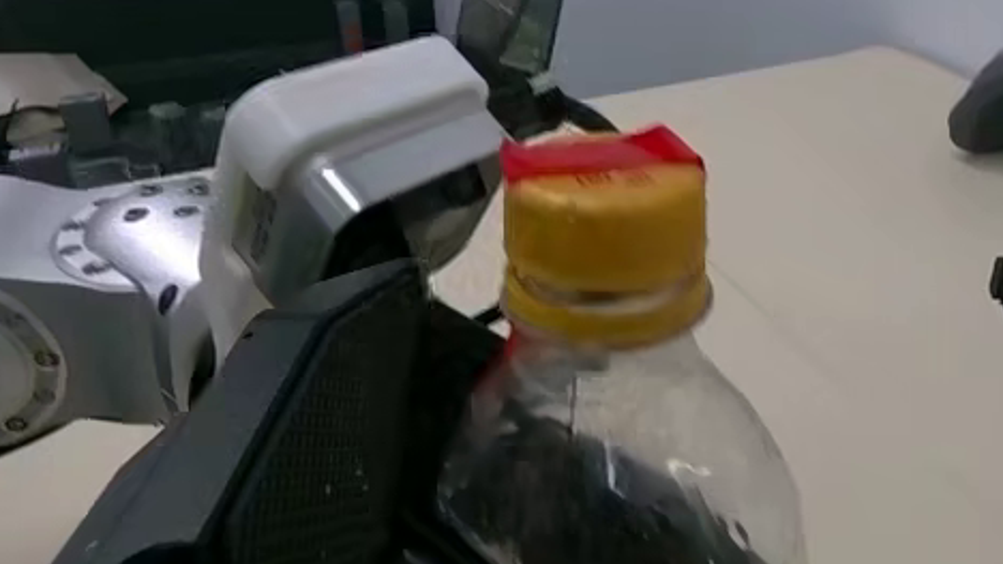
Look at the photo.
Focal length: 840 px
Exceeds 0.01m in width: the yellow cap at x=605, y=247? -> yes
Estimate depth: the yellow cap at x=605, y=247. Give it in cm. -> 10.0cm
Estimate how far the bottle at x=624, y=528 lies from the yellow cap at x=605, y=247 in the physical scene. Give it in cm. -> 3.9cm
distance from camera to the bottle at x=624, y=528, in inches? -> 4.3in
